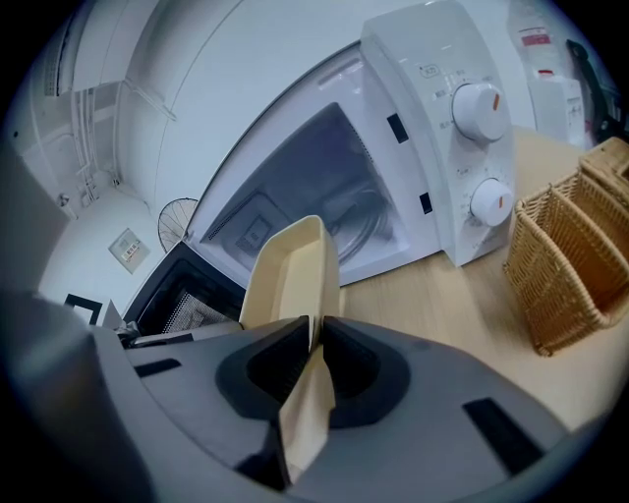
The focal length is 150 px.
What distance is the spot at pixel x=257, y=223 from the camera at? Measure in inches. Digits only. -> 15.4
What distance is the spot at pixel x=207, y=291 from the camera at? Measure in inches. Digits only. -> 9.0
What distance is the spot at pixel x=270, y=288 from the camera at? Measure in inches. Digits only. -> 7.7
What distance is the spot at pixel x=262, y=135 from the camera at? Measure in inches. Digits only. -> 4.3
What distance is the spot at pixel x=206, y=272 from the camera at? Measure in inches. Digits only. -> 9.0
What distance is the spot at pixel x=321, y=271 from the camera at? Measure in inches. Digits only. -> 5.2
